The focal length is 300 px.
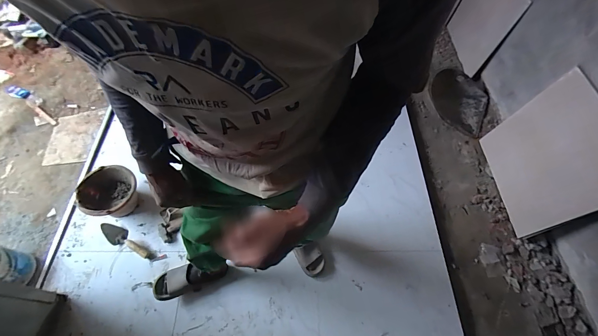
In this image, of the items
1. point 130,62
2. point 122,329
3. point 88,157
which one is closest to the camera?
point 130,62

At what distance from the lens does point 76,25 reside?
9.22 inches

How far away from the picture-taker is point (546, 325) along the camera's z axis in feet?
4.319

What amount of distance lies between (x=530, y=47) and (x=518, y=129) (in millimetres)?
429

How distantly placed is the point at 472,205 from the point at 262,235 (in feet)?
4.874

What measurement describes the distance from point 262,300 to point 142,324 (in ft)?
1.677

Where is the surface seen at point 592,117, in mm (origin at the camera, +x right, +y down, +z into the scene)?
(1242, -214, 1248)

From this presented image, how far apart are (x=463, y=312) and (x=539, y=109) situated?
1.077 metres

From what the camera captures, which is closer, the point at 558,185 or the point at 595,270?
the point at 595,270

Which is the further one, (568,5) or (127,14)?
(568,5)

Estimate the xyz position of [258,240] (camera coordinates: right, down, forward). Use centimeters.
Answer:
(-6.4, 11.5, 46.6)

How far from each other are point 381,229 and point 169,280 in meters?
1.020

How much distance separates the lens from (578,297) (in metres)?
1.340

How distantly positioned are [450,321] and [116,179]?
1731mm

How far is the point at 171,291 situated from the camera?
123.0cm

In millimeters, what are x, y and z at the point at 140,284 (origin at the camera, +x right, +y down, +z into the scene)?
(-711, 521, 1325)

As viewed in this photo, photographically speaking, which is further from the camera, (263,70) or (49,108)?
(49,108)

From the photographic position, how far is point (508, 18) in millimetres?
1693

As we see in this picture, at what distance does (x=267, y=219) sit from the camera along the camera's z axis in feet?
1.533

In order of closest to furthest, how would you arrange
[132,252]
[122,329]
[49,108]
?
1. [122,329]
2. [132,252]
3. [49,108]

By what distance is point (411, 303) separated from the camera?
129.8cm

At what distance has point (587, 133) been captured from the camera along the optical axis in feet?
4.180

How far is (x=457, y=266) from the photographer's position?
4.589 ft
